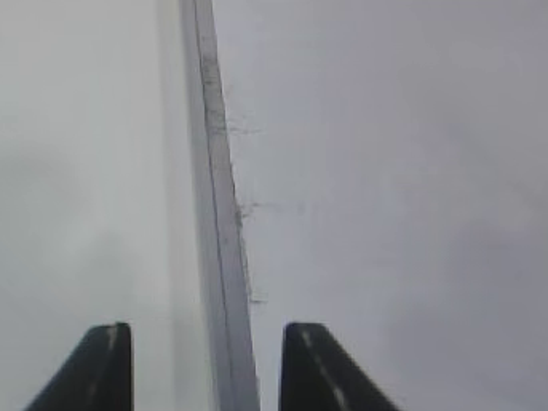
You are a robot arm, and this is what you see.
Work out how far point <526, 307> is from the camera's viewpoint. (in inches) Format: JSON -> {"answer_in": 14.8}
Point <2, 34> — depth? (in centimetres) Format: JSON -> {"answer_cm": 44.6}
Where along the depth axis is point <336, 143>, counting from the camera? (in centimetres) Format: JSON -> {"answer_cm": 42.4}
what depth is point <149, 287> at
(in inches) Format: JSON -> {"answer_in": 14.0}
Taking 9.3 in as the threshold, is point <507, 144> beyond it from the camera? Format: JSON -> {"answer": true}
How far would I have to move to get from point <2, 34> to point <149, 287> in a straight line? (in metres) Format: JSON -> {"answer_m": 0.194}
